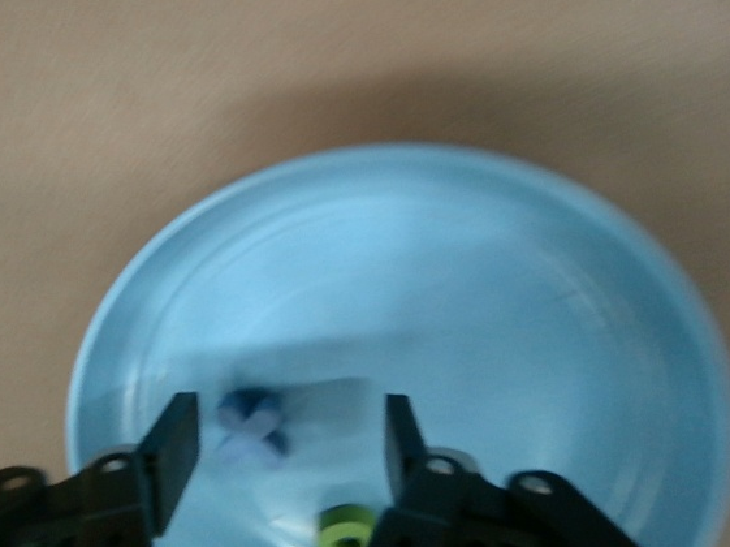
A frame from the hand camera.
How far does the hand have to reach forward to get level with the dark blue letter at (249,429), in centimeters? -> roughly 0.6 centimeters
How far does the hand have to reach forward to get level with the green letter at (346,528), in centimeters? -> roughly 1.1 centimeters
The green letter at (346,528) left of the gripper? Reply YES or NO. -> NO
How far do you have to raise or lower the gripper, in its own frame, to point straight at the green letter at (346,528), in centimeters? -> down: 3.9 centimeters
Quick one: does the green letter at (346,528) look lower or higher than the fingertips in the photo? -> lower
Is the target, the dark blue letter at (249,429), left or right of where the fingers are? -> left
